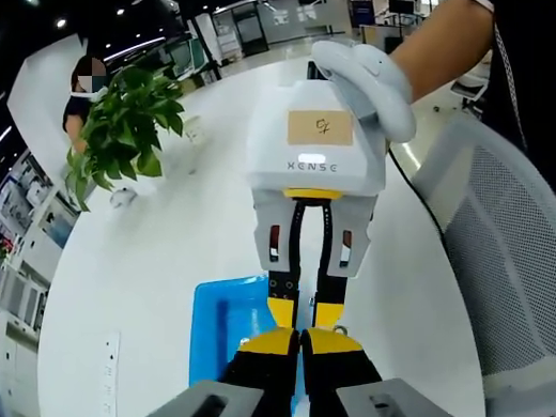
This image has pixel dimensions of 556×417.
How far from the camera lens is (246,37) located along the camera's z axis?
180.12 inches

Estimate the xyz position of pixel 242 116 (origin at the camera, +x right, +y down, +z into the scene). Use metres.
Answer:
(-0.129, -0.324, 0.739)

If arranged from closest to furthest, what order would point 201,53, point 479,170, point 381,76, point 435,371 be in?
point 381,76 → point 435,371 → point 479,170 → point 201,53

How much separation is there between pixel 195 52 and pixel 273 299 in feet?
5.57

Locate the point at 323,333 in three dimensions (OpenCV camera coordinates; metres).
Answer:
(0.022, 0.063, 0.101)

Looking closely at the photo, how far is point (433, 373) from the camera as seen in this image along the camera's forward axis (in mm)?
159

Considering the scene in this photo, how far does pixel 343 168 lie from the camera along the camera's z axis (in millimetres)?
82

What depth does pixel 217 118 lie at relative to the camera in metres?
0.81

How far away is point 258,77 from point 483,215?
1232 mm

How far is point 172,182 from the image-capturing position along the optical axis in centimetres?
57.6

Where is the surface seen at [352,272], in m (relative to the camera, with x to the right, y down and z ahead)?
(0.053, 0.045, 0.150)

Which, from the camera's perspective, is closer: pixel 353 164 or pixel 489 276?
pixel 353 164

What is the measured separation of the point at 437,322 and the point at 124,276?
1.876ft

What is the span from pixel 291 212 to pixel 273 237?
24mm

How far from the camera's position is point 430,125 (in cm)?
163.0

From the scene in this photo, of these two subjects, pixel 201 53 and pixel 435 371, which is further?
pixel 201 53

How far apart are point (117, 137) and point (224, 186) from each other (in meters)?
0.27

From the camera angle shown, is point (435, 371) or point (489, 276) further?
point (489, 276)

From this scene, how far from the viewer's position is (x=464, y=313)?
0.19 meters

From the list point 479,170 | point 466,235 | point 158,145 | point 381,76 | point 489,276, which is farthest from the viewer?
point 158,145

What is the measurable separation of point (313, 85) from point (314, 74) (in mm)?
30

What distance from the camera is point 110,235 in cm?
52.0

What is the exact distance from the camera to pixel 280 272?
0.16 metres
